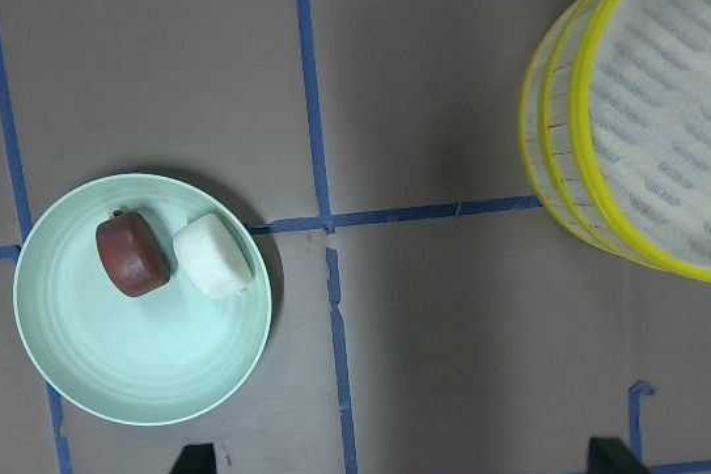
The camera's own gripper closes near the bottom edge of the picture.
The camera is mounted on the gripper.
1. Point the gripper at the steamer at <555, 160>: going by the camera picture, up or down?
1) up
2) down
1
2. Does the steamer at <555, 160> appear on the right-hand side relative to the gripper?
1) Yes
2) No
1
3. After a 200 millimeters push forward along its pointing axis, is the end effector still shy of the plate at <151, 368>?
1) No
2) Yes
2
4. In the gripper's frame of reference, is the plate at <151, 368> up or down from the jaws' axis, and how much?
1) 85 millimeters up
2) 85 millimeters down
2
